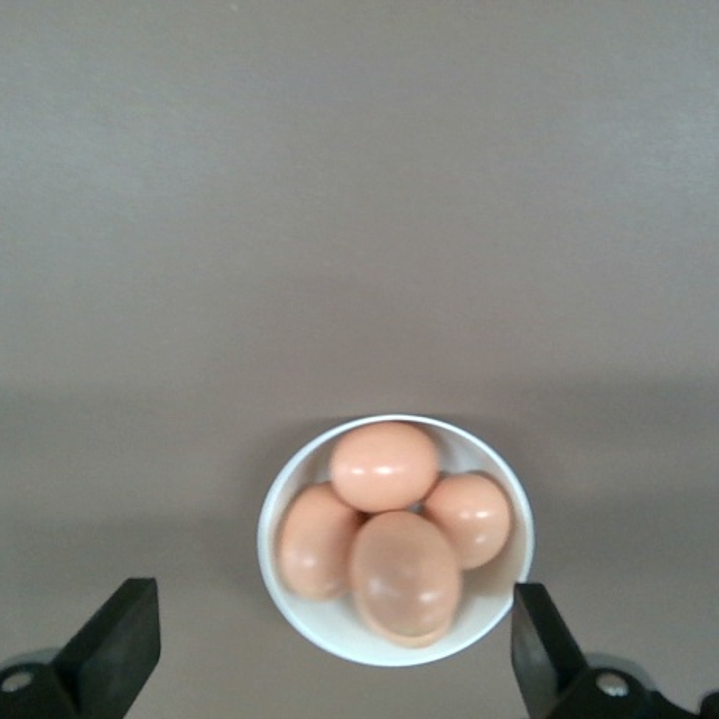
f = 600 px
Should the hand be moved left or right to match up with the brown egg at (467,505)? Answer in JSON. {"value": "right"}
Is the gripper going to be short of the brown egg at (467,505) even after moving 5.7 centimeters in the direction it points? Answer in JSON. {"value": true}
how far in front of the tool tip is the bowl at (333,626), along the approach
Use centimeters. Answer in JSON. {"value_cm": 10.7}
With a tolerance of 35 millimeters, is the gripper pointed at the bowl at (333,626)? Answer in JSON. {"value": false}
